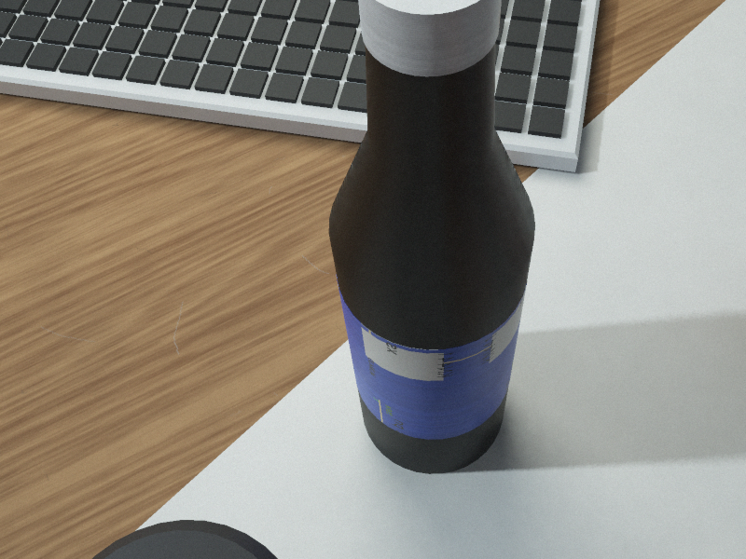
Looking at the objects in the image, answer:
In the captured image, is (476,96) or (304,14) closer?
(476,96)

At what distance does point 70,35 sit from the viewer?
481 mm

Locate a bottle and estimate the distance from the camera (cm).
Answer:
[432, 236], 22.7 cm

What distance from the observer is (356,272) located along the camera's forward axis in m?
0.247

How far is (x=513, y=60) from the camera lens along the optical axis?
452 millimetres

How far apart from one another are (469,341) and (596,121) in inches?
8.98

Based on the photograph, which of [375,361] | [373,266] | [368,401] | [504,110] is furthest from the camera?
[504,110]

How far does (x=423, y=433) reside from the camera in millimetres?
323

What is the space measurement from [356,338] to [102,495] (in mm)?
151

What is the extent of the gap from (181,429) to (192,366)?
2.9 cm

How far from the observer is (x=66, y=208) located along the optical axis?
44.3 centimetres

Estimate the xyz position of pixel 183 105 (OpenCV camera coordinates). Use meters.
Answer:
(-0.097, -0.089, 0.456)

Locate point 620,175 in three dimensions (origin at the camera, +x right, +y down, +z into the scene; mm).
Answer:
(120, -51, 432)

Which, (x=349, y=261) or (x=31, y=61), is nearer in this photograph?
(x=349, y=261)

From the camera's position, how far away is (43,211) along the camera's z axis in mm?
443

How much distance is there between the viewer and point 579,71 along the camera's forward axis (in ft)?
1.475

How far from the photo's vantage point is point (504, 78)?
44.6cm

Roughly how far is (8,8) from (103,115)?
0.089 metres
